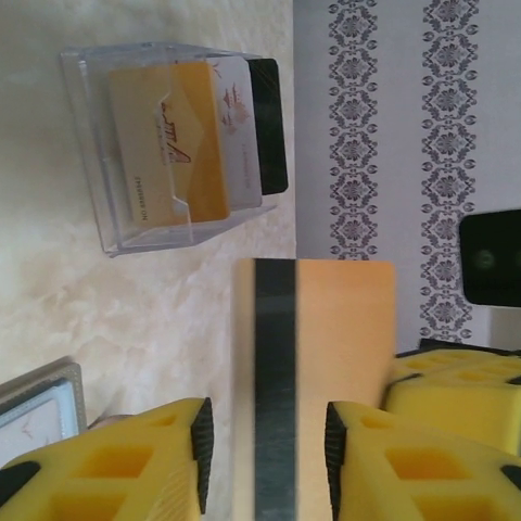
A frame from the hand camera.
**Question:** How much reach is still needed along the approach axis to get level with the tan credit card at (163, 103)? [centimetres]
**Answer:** 17.2 centimetres

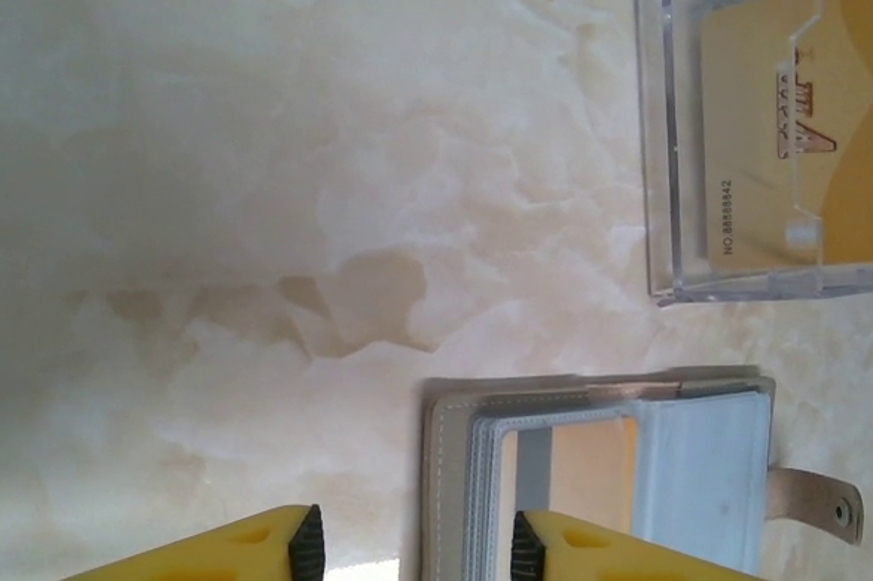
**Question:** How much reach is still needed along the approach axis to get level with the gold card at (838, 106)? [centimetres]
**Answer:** 10.7 centimetres

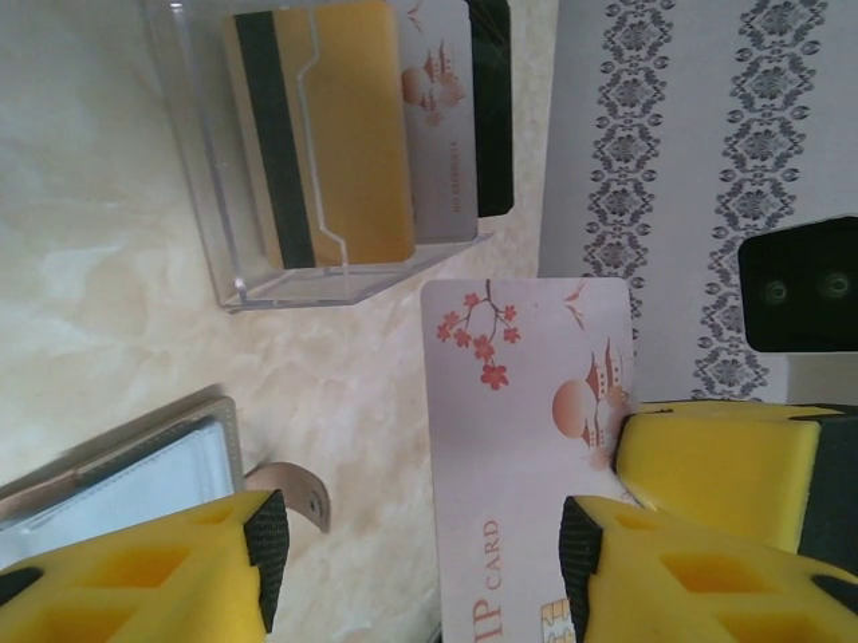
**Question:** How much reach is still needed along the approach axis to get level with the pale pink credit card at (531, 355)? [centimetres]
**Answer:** 3.0 centimetres

